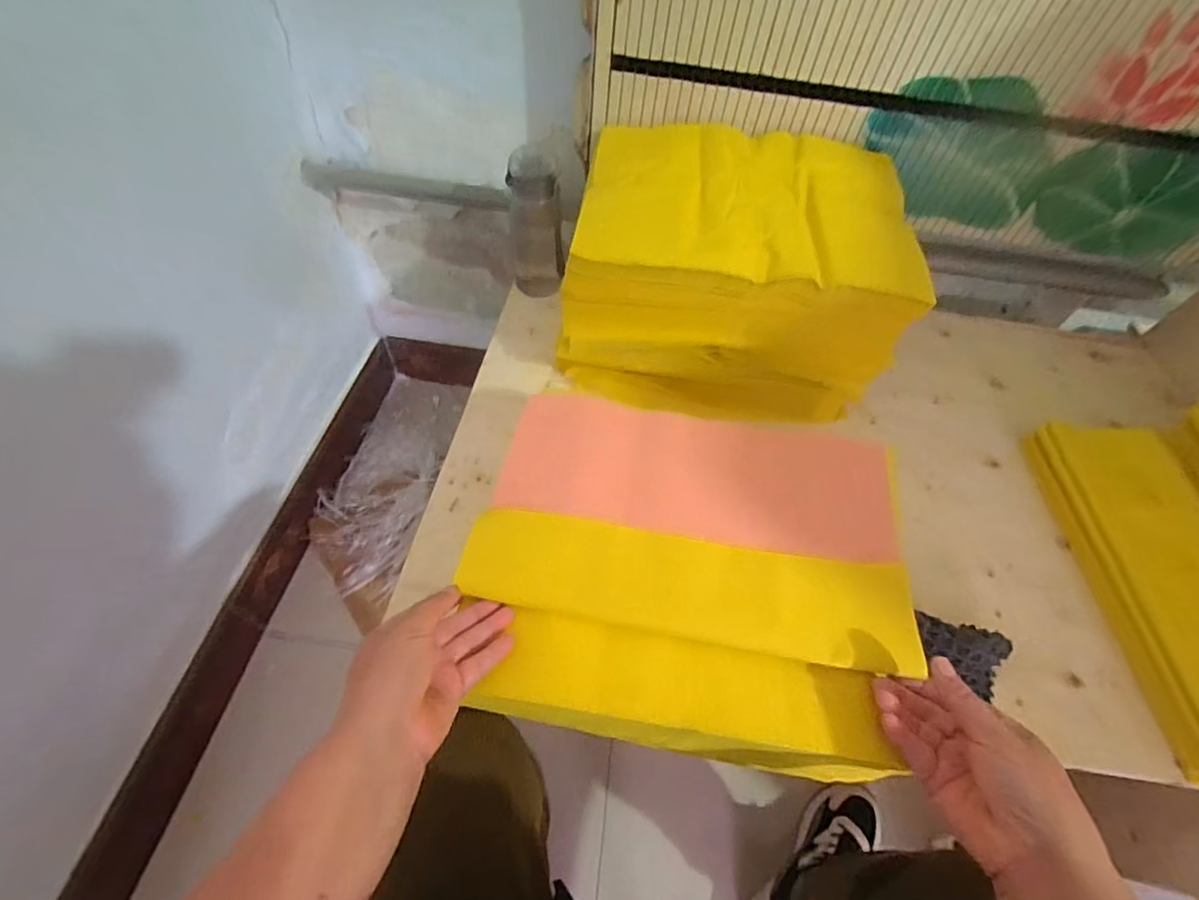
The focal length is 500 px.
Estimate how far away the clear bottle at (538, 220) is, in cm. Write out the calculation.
Opposite edges: (529, 144), (541, 297)
Physical span: about 20.9 cm
Span in the image = sqrt((541 - 529)^2 + (297 - 144)^2) = 153 px
Distance from the camera = focal length * physical span / span in the image = 500 * 20.9 / 153 = 68.3 cm
